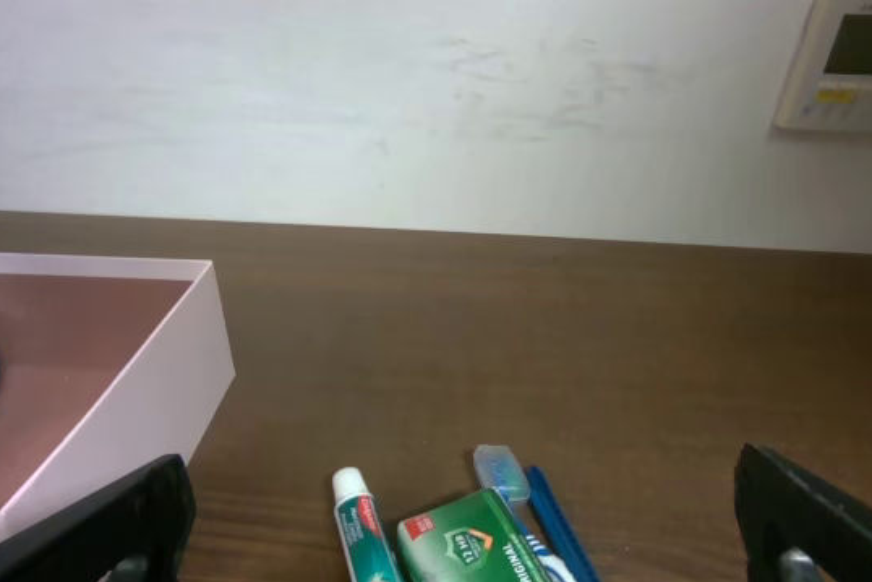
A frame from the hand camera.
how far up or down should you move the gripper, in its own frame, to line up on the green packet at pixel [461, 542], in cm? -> Down by 13.4 cm.
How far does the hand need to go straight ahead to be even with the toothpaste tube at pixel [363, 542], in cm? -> 10.4 cm.
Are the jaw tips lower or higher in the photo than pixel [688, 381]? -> Lower.
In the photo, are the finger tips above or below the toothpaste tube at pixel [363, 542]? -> Above.
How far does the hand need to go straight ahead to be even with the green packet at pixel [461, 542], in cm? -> 9.9 cm.
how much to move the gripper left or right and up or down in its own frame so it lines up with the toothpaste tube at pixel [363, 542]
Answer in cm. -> Left by 3.9 cm, down by 14.1 cm.
